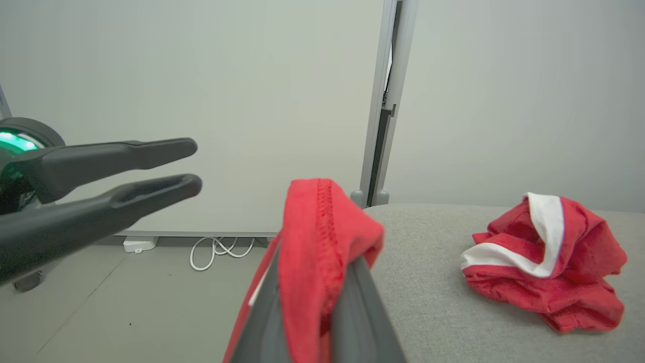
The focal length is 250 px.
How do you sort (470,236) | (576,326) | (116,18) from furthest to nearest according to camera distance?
(116,18)
(470,236)
(576,326)

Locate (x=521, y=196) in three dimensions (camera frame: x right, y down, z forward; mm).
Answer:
(668, 54, 797)

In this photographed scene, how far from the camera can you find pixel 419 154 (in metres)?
0.723

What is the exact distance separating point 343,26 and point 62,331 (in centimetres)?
99.0

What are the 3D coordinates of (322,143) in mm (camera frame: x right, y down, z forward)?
(5, -103, 694)

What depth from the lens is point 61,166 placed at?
112 mm

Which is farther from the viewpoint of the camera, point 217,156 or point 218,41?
point 217,156

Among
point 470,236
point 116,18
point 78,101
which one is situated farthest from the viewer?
point 78,101

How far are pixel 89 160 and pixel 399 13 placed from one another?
0.666 m

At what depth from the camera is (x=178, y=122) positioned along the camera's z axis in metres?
0.645

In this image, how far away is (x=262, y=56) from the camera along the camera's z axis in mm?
587

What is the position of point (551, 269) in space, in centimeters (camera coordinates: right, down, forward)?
(22.3, 8.6, 22.8)

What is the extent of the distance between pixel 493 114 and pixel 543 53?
0.604ft

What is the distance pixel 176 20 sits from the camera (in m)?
0.543

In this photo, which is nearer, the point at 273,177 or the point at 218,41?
the point at 218,41

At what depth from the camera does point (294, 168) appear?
722 millimetres

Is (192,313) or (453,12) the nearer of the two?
(453,12)

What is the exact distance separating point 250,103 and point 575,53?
85.4 cm

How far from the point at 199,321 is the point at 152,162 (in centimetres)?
64.3

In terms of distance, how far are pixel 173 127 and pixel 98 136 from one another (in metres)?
0.213

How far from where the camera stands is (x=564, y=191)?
2.592 feet

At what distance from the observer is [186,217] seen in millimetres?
777

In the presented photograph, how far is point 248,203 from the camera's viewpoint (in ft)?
2.516
